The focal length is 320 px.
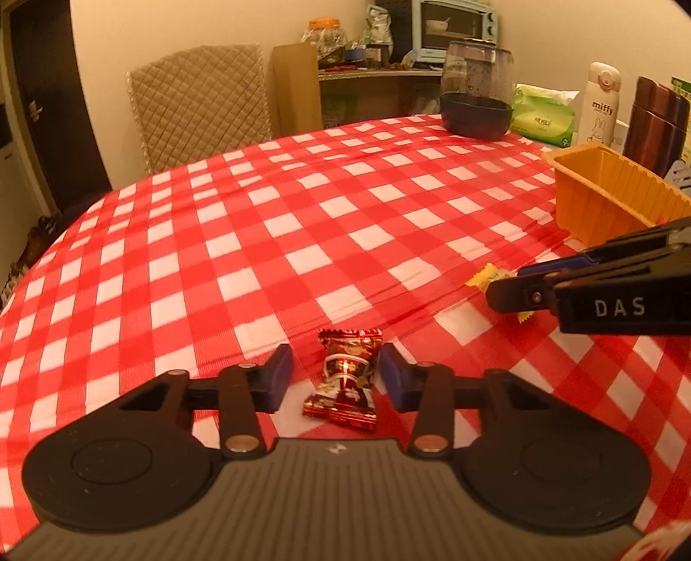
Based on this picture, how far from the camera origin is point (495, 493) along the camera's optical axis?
42mm

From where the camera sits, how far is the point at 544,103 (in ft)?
1.477

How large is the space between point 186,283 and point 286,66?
990 mm

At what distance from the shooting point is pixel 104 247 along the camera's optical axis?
270 millimetres

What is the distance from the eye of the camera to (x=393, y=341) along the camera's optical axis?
17.7 cm

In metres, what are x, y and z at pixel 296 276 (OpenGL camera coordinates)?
(-0.028, -0.003, -0.224)

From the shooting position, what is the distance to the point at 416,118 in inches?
21.14

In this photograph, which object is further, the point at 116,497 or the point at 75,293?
the point at 75,293

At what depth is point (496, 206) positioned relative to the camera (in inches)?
11.30

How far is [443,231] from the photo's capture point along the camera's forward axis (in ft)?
0.841

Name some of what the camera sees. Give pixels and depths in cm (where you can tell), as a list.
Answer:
- dark glass jar (475,99)
- red-wrapped candy (345,379): 14.1 cm
- green tissue pack (544,115): 45.7 cm
- brown flask (656,120)
- orange tray (604,194): 18.0 cm
- yellow candy (486,275): 17.5 cm

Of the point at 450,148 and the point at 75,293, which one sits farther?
the point at 450,148

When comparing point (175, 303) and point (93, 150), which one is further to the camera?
point (93, 150)

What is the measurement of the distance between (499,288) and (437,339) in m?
0.046

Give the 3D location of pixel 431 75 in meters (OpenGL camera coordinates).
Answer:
(0.326, 0.682, -0.930)

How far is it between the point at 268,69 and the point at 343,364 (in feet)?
4.005

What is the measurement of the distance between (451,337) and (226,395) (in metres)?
0.137

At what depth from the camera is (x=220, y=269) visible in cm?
23.3
